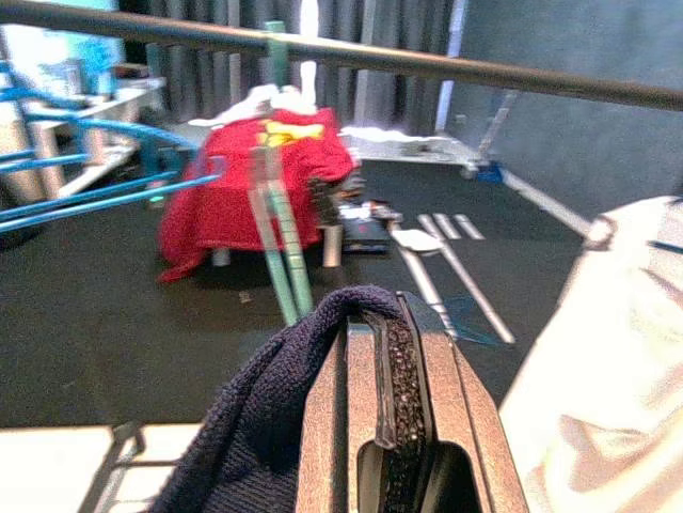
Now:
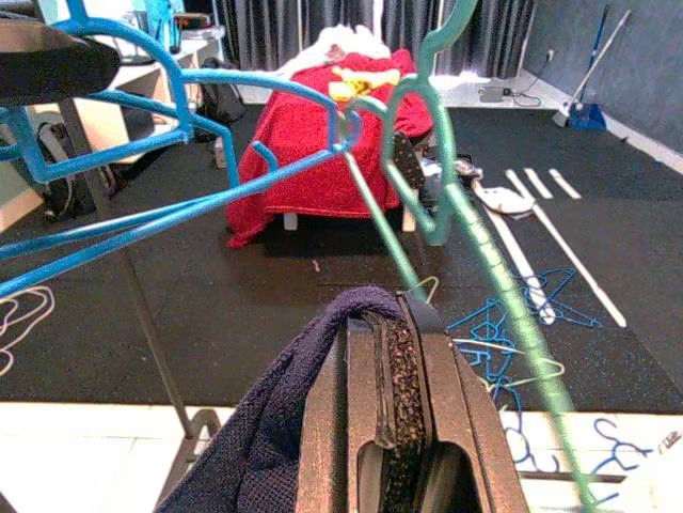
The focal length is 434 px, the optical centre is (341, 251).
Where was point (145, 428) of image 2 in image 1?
[70, 450]
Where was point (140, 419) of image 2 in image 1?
[64, 442]
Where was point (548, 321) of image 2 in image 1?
hidden
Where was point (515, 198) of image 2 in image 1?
[427, 238]
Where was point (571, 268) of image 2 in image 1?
[471, 296]
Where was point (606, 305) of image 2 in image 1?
[498, 325]
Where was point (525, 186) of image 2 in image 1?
[435, 228]
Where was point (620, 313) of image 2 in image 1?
[509, 332]
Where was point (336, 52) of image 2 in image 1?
[267, 107]
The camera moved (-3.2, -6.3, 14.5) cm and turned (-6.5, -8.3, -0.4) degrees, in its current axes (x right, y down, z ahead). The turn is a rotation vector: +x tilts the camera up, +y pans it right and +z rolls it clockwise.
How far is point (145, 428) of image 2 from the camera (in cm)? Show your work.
Match in image 1: (70, 450)
Lens distortion: small
Without the rotation = (70, 450) rotated by (6.5, 8.3, 0.4) degrees = (159, 380)
Shift in y = 380 - 428 = -48 px
Pixels from centre = 380 - 251 = 129 px
Depth = (focal length * move down - pixels from centre * move ahead) / shift = (434 * (-6.3) - 129 * 14.5) / (-48) = (-2734.2 - 1870.5) / (-48) = -4604.7 / (-48) = 95.9 cm
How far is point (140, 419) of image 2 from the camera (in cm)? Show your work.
Match in image 1: (64, 442)
Lens distortion: small
Without the rotation = (64, 442) rotated by (6.5, 8.3, 0.4) degrees = (153, 373)
Shift in y = 373 - 419 = -46 px
Pixels from centre = 373 - 251 = 122 px
Depth = (focal length * move down - pixels from centre * move ahead) / shift = (434 * (-6.3) - 122 * 14.5) / (-46) = (-2734.2 - 1769) / (-46) = -4503.2 / (-46) = 97.9 cm
